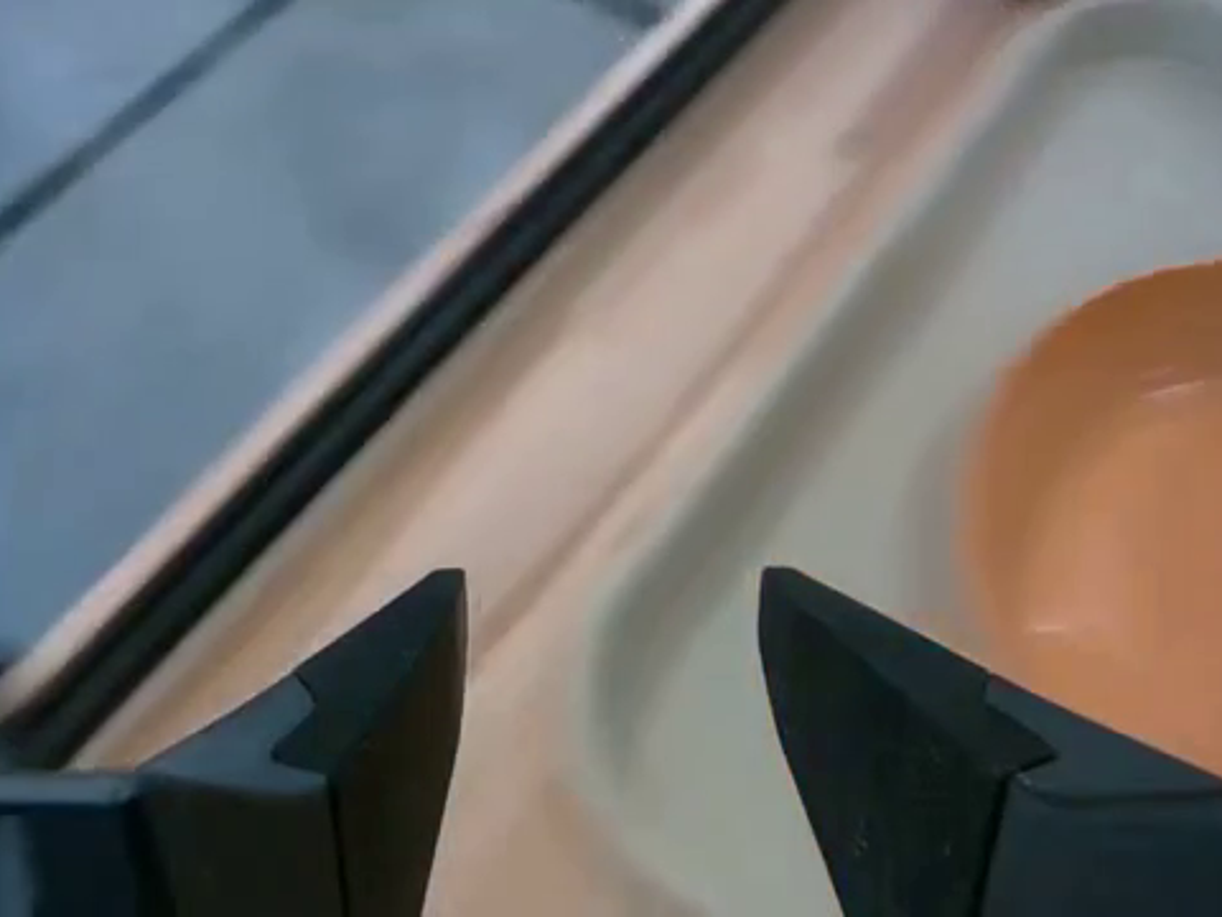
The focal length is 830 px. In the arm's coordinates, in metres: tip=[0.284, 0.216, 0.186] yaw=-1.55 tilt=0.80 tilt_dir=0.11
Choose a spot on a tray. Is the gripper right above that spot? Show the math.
Tray: at (1157, 151)
Spot straight below the gripper: (635, 764)
Gap right in the image ≈ 0.244 m
Gap up in the image ≈ 0.255 m
Image right, in the arm's axes = (cos(yaw), sin(yaw)) = (cos(-1.55), sin(-1.55)) = (0.021, -1.000)
Image up, in the arm's axes = (-sin(yaw), cos(yaw)) = (1.000, 0.021)
Move = gap right × image right + gap up × image up = 0.244 × (0.021, -1.000) + 0.255 × (1.000, 0.021) = (0.260, -0.239) m
Target = tip + move = (0.284, 0.216) + (0.260, -0.239) = (0.544, -0.023) m
Length of the move = √(0.260² + (-0.239)²) = 0.353 m
Lined up (within 0.02 m)? 0.353 ≥ 0.02, so no
